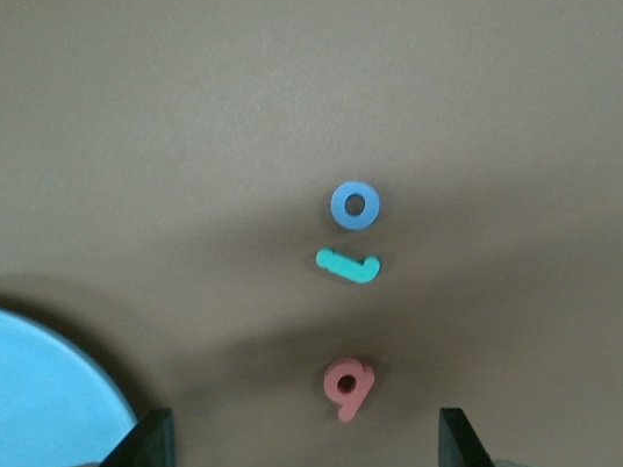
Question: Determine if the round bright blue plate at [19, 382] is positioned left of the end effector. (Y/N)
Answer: Y

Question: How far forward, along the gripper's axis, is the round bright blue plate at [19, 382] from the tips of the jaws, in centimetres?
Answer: 7.5 centimeters

